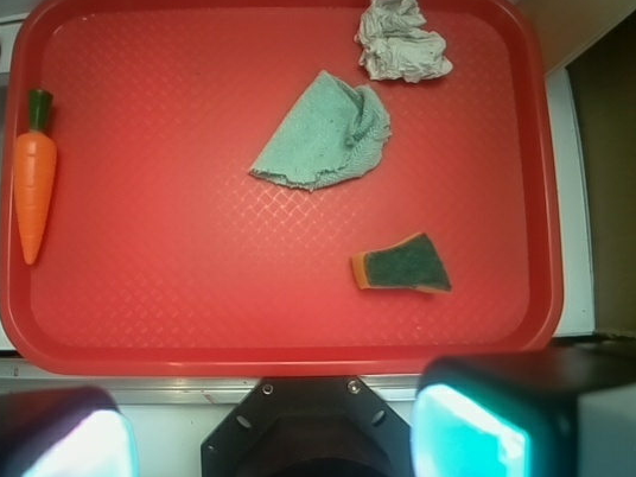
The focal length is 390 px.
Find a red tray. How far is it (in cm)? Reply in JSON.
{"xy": [273, 343], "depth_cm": 28.4}
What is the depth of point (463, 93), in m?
0.294
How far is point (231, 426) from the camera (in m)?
0.267
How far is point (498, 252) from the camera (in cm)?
28.9
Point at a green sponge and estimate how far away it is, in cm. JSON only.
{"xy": [402, 267], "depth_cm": 25.9}
